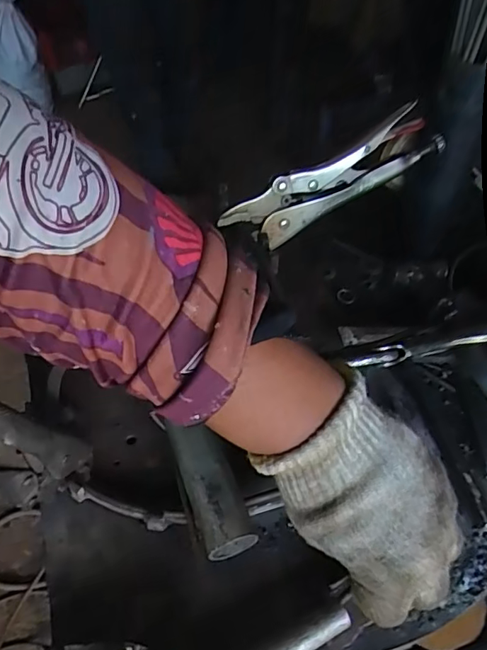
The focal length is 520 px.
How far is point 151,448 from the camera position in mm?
393

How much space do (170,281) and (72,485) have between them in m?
0.208

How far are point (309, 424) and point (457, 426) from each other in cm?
23.8

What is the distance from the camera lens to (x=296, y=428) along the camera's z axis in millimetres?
245

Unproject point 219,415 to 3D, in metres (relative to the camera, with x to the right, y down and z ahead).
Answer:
(-0.011, 0.042, 0.238)

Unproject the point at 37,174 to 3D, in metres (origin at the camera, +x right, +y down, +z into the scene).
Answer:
(-0.067, -0.049, 0.169)

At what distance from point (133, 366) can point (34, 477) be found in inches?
5.18

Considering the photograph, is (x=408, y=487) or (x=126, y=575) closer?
(x=408, y=487)

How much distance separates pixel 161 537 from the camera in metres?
0.351

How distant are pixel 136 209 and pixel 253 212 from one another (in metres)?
0.196

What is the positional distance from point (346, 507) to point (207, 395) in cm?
9.8

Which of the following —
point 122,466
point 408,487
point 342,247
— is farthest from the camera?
point 342,247

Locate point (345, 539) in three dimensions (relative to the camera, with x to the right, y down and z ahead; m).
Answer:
(0.051, 0.108, 0.261)

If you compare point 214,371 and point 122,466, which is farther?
point 122,466

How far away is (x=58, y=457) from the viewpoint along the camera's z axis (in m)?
0.307

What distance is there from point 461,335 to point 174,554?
0.772 feet

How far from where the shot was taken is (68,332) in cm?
19.9

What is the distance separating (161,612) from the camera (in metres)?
0.322

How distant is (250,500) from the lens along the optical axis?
13.64 inches

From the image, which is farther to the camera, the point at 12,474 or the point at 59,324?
the point at 12,474

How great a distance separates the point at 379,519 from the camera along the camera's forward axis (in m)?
0.258

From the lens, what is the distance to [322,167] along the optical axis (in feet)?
1.257

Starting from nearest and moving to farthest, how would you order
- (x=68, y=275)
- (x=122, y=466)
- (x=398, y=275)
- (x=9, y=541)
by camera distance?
1. (x=68, y=275)
2. (x=122, y=466)
3. (x=398, y=275)
4. (x=9, y=541)
